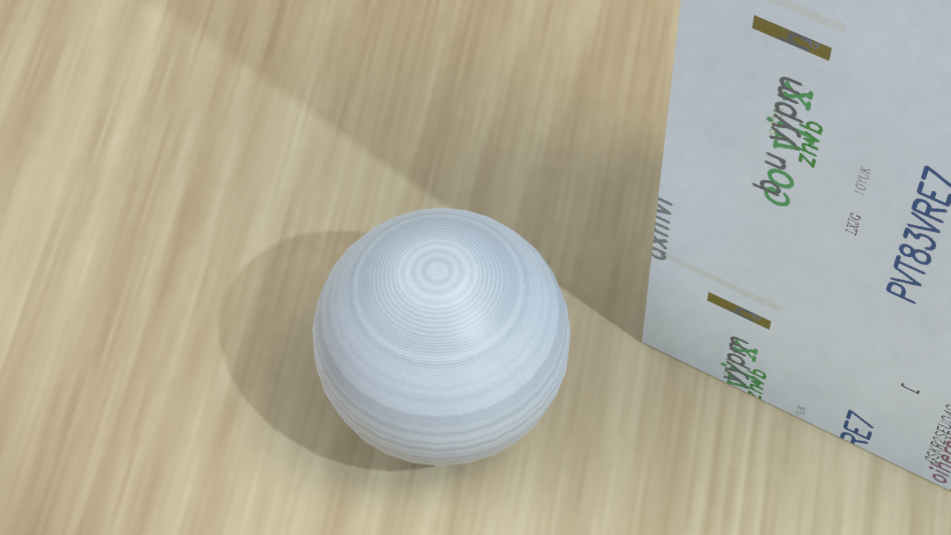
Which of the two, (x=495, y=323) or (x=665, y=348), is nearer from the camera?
(x=495, y=323)

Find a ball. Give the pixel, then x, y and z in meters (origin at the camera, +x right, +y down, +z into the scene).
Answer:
(441, 336), at (-0.007, 0.014, 0.416)

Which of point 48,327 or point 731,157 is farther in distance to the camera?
point 48,327

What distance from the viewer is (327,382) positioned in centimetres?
43.4

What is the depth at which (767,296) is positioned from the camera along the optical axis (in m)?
0.430

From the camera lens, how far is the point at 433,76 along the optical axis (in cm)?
51.7

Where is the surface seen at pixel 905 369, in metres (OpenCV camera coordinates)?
(0.090, 0.022, 0.424)

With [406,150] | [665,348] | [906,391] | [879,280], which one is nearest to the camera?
[879,280]

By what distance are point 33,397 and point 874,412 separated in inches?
7.61

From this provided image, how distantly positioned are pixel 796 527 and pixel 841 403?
0.097 feet

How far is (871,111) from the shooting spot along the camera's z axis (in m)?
0.363

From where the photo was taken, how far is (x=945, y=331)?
40.5 cm

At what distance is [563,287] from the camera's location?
1.588ft

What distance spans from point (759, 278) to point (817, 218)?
0.104 ft

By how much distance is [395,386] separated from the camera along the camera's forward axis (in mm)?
420

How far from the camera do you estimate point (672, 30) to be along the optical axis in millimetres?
524

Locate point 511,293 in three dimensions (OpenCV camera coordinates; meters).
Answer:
(0.008, 0.006, 0.423)

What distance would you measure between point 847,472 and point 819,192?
0.093 meters
